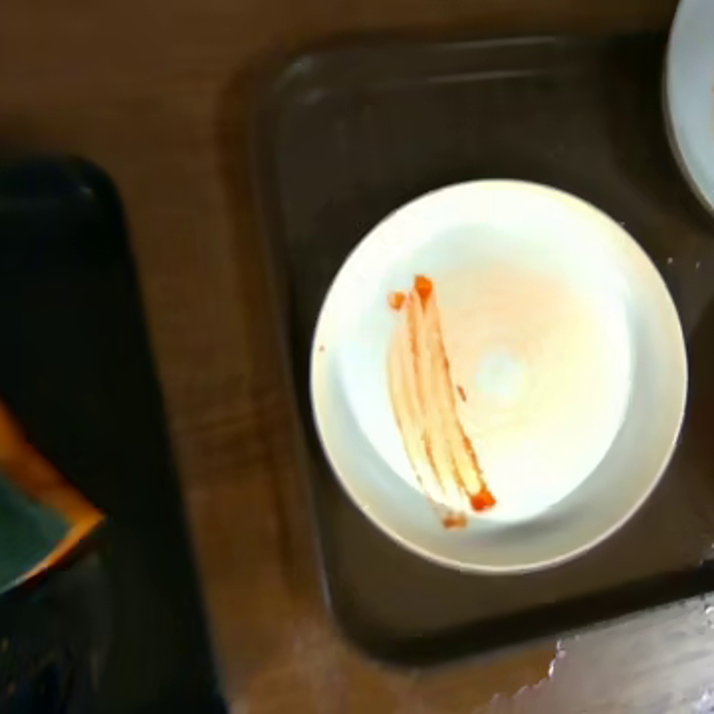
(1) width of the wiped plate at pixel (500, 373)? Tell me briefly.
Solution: 18.8 cm or so.
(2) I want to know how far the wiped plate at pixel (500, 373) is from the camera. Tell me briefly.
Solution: 32.9 cm, roughly.
